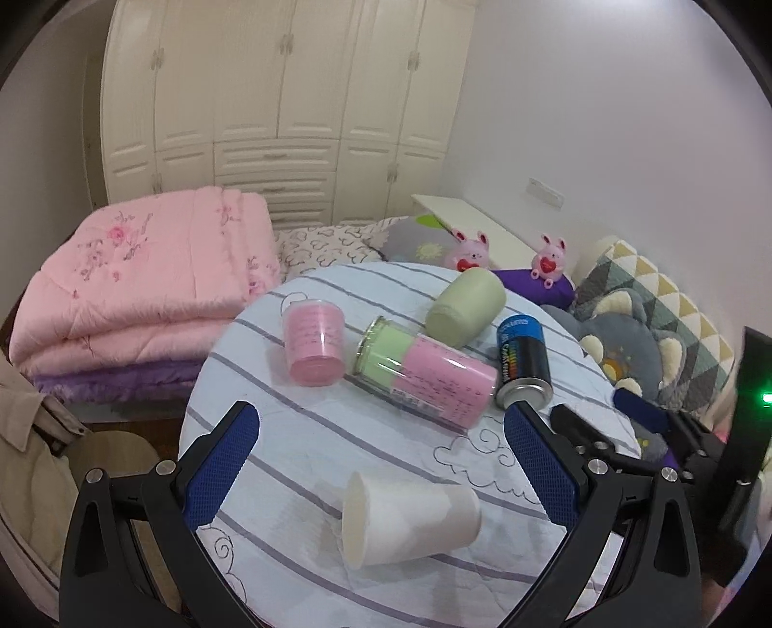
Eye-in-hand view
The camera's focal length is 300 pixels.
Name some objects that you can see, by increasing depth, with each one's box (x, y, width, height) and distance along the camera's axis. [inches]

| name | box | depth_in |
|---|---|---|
| white paper cup | [342, 472, 140, 97] | 5.6 |
| pink plastic cup | [282, 299, 63, 88] | 11.0 |
| black and blue can | [496, 314, 57, 96] | 11.2 |
| pale green cup | [425, 267, 81, 81] | 13.8 |
| pink rabbit figurine | [443, 229, 47, 43] | 28.0 |
| pink rabbit figurine | [531, 234, 35, 55] | 33.3 |
| purple blanket | [492, 269, 82, 41] | 34.2 |

